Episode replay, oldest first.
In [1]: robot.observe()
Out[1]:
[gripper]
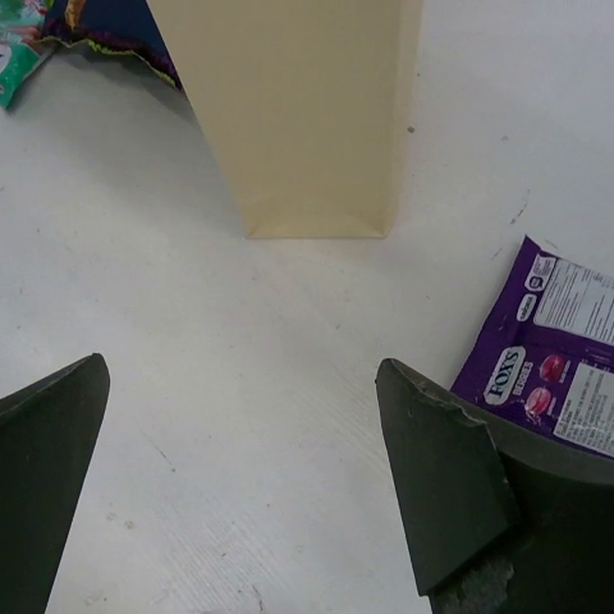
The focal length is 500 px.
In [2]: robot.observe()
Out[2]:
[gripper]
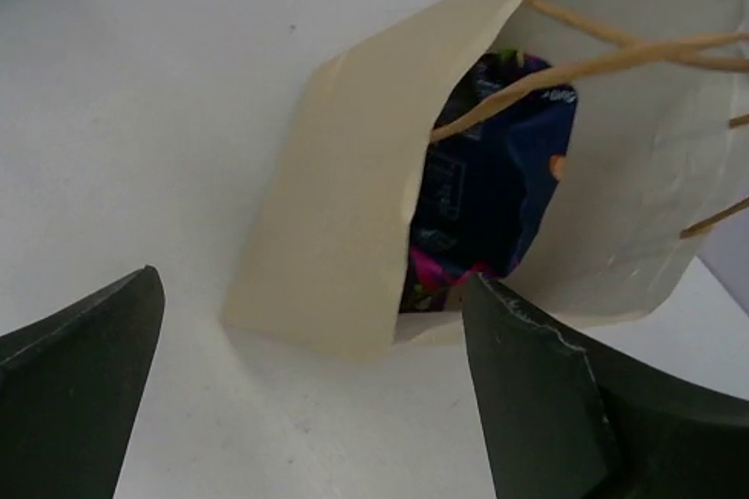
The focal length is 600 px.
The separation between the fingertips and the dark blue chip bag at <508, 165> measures 0.177 m.
